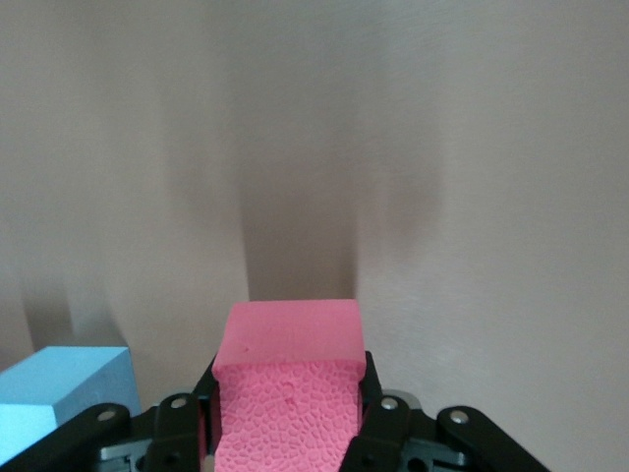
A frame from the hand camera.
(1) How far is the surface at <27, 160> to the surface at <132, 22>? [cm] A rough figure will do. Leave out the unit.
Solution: 11
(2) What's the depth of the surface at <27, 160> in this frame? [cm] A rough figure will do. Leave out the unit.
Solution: 23
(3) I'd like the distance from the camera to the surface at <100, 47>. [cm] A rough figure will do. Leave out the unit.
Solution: 21
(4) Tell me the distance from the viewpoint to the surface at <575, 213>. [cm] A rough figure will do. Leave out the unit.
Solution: 19
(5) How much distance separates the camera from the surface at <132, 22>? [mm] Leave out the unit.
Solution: 203
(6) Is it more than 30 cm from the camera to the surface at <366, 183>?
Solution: No
